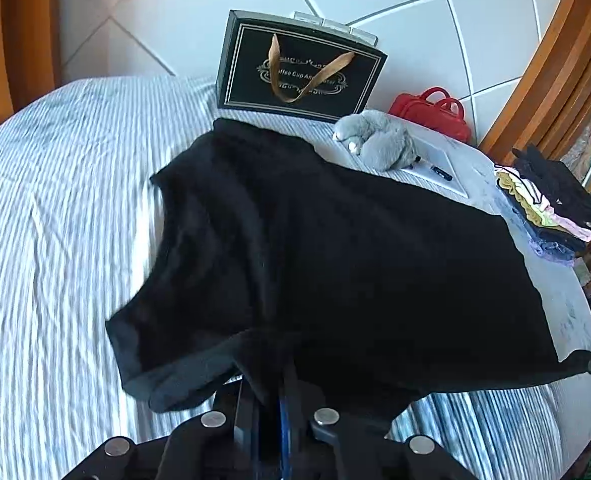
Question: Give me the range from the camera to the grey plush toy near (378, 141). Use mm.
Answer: 530

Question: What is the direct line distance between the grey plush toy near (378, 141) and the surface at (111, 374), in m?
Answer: 0.528

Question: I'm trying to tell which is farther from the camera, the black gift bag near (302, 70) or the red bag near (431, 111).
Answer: red bag

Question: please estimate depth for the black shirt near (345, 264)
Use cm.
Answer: 35.9

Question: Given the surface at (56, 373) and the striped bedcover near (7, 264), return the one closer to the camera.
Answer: surface at (56, 373)

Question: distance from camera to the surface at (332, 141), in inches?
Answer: 22.0

